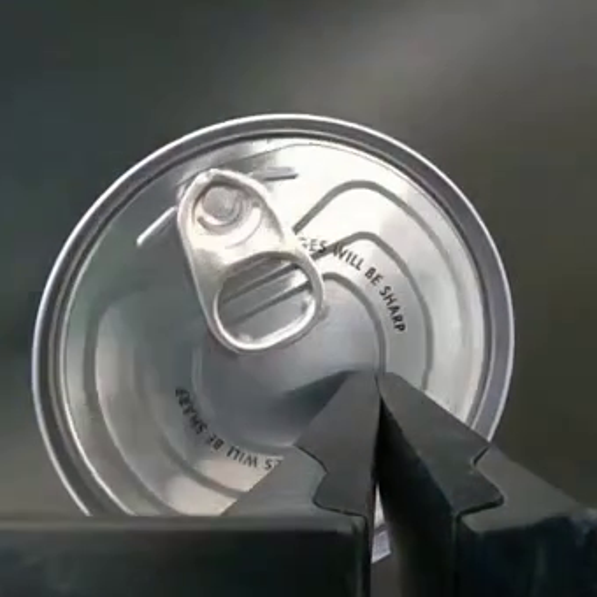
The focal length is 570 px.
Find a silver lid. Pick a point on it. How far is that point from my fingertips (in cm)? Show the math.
Where the fingertips would meet: pixel (379, 403), depth ≈ 11.0 cm
Silver lid: pixel (172, 413), depth ≈ 11.7 cm
Forward = object depth - fingertip depth = 11.7 - 11.0 = 0.7 cm
Right of the fingertips ≈ -4.2 cm
Down from the fingertips ≈ 0.3 cm
Total distance = √(forward² + right² + down²) = √(0.7² + (-4.2)² + 0.3²) = 4.3 cm
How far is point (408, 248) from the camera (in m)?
0.122
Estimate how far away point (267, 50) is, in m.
0.121
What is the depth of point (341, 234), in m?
0.121
